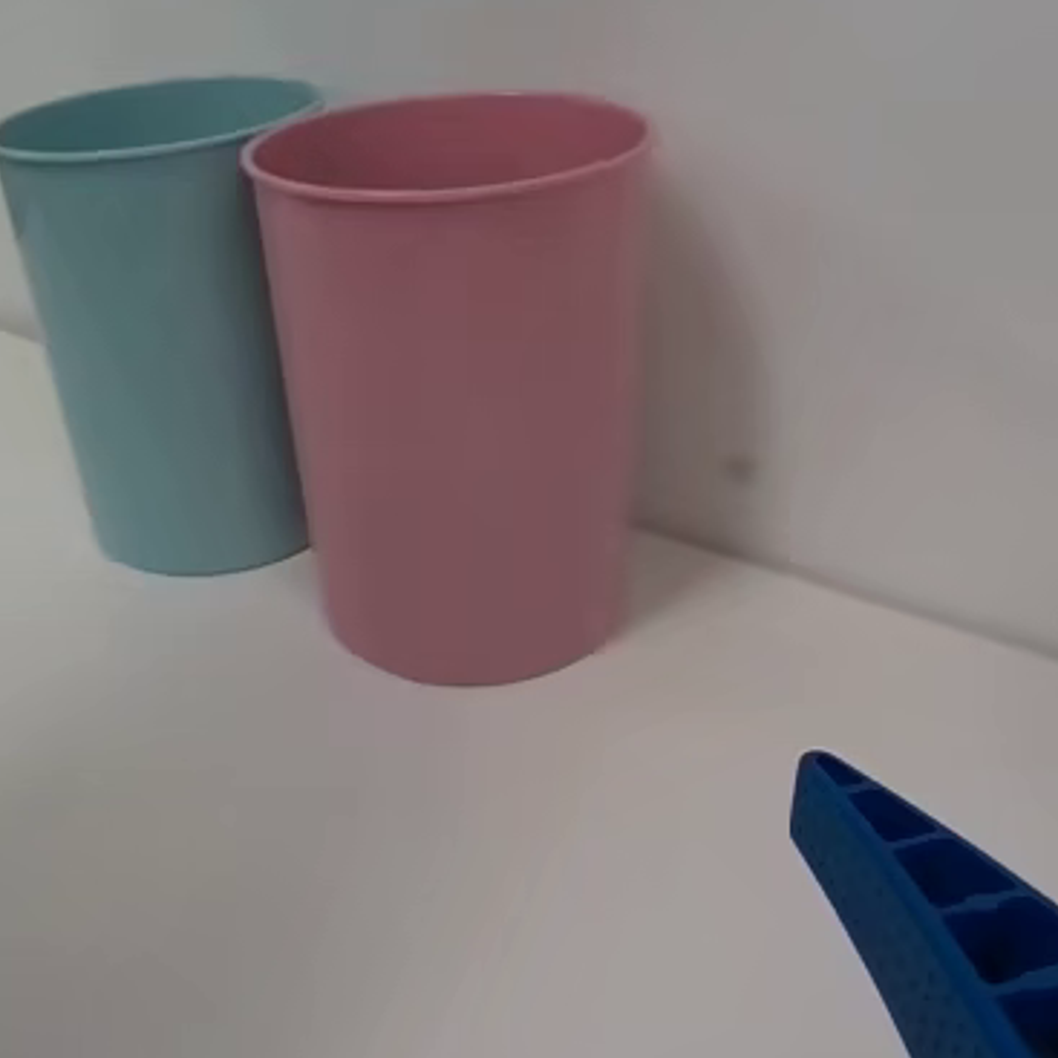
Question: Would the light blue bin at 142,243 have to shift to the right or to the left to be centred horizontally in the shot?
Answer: right

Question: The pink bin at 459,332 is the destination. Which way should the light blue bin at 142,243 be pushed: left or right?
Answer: right

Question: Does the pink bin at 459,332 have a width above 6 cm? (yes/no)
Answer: yes

